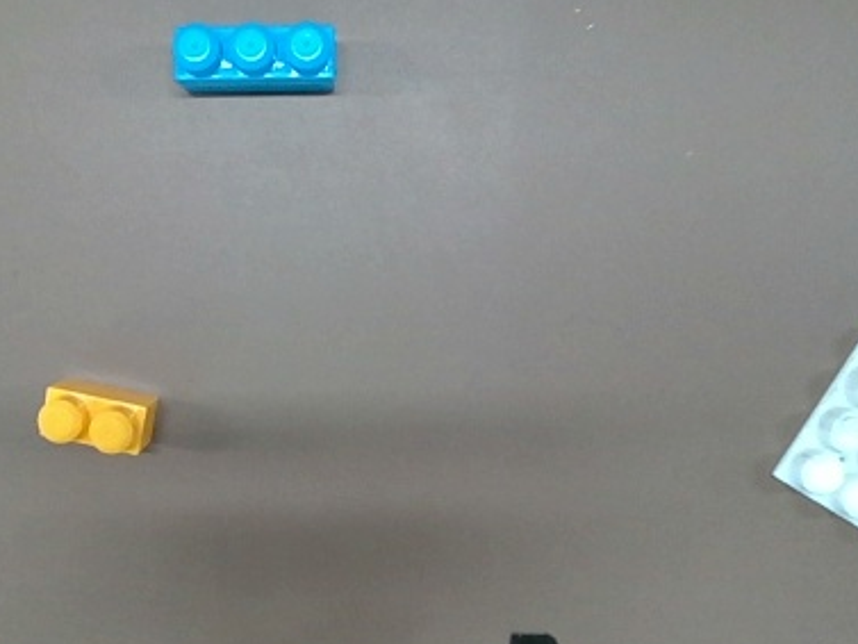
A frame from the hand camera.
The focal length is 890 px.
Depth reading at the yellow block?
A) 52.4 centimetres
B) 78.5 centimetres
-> A
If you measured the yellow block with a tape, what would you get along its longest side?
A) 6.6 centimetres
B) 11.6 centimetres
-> A
